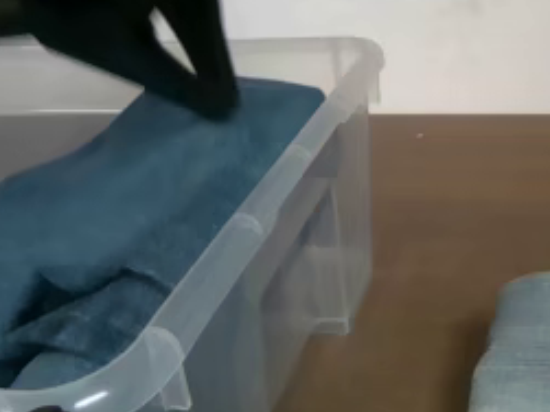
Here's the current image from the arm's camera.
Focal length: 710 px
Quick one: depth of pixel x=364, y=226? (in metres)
about 0.407 m
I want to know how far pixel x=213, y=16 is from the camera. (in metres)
about 0.296 m
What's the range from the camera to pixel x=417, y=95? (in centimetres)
about 62.3 cm
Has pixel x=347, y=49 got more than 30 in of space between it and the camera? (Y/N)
N
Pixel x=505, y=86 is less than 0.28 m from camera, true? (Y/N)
N
